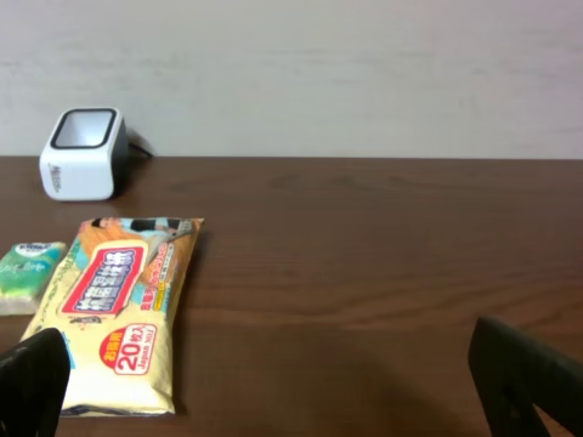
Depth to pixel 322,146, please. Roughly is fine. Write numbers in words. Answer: twenty-four inches
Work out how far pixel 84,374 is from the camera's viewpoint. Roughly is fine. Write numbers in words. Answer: nine inches
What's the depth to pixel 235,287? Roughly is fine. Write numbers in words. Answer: fourteen inches
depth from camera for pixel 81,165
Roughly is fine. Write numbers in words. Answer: eighteen inches
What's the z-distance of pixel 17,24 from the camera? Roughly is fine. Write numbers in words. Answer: twenty inches
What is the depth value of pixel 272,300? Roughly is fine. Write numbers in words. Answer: thirteen inches
